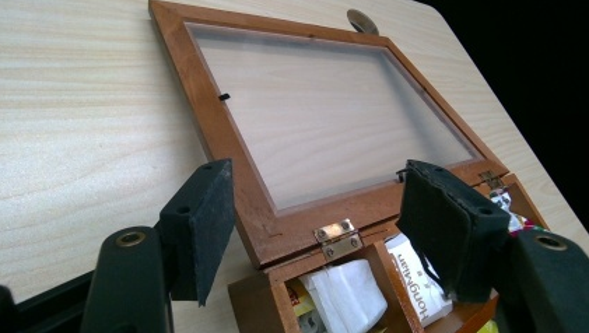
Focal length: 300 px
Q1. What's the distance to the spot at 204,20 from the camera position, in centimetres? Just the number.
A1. 22

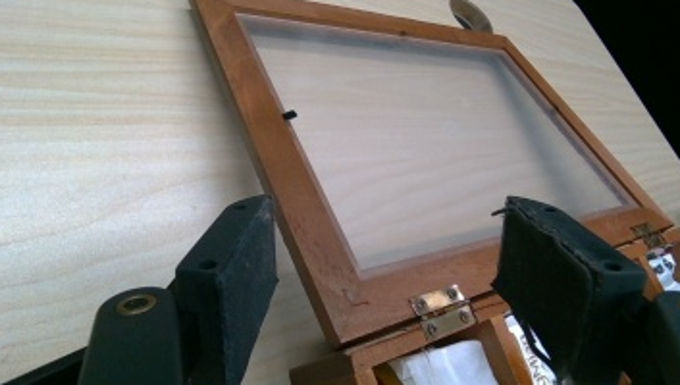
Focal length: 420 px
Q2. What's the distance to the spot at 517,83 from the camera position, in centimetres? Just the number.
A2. 36

